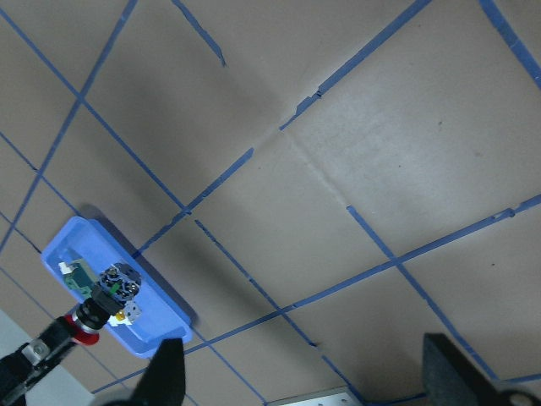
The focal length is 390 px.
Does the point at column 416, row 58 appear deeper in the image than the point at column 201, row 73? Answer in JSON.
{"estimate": false}
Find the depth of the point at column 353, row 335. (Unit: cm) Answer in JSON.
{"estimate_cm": 64.1}
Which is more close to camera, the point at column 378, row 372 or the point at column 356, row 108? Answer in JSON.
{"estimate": "point at column 356, row 108"}
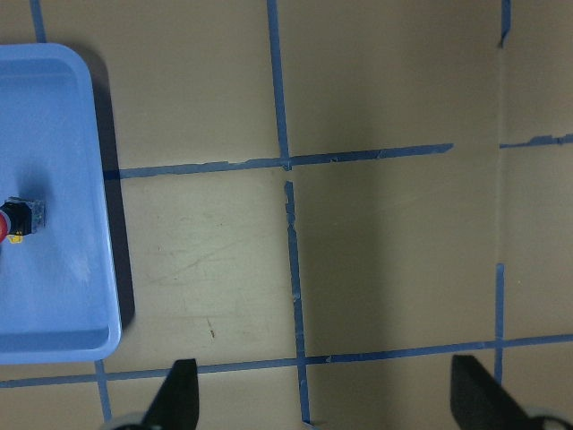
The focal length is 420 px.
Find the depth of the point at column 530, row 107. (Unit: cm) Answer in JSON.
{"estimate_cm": 45.5}
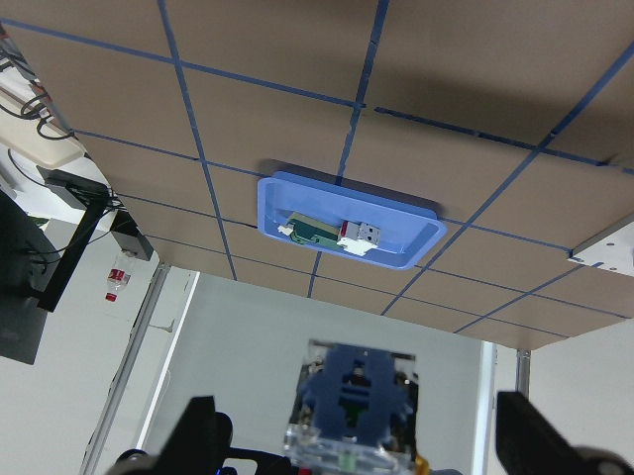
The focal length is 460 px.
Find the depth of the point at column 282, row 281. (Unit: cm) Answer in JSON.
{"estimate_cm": 136.4}
